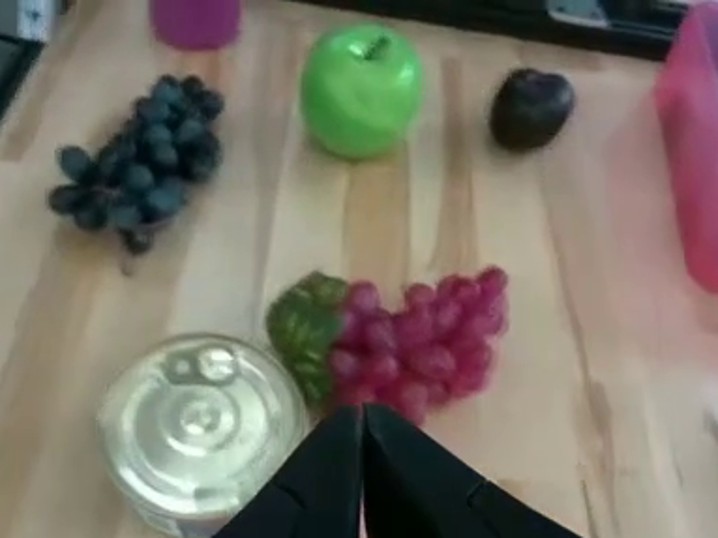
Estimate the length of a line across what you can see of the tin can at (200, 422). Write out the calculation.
Real size ≈ 8.6 cm
Endpoints: (125, 494), (271, 356)
Size in pixels = sqrt((271 - 125)^2 + (494 - 356)^2) = 201 px
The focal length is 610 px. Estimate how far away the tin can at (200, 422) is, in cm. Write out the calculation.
Distance from the camera = focal length * real size / size in pixels = 610 * 8.6 / 201 = 26.1 cm
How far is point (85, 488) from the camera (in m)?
0.278
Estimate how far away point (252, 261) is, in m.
0.362
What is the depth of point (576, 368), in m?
0.348
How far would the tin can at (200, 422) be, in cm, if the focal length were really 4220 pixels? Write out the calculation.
Distance from the camera = focal length * real size / size in pixels = 4220 * 8.6 / 201 = 180.6 cm
